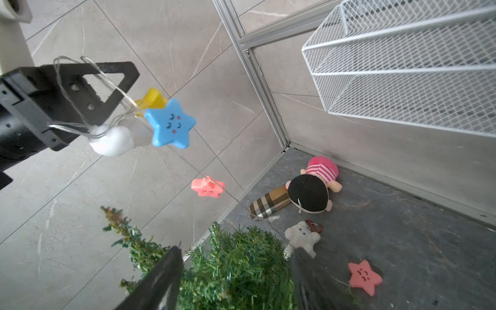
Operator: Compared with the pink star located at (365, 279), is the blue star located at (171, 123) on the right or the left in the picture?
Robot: left
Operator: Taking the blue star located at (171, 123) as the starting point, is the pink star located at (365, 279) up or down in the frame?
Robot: down
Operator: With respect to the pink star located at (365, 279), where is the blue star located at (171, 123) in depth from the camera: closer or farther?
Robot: closer
